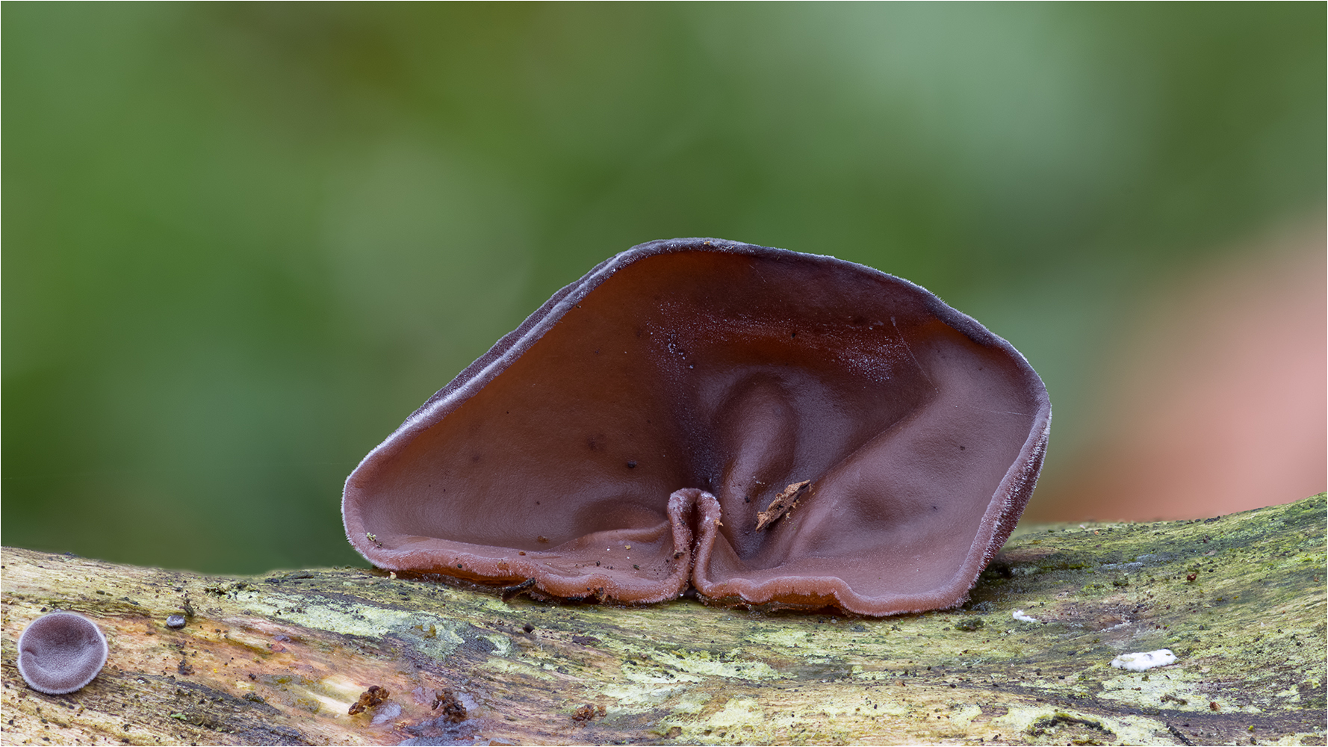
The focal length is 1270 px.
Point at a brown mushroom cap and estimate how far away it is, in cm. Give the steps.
Position in the image: (720, 441)
Endpoints: (348, 479), (1049, 415)
Apparent size = sqrt((1049 - 348)^2 + (479 - 415)^2) = 704 px
Physical size ≈ 5.0 cm
Depth = focal length * physical size / apparent size = 1270 * 5.0 / 704 = 9.0 cm
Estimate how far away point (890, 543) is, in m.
0.088
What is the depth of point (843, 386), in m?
0.094
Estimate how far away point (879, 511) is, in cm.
8.9
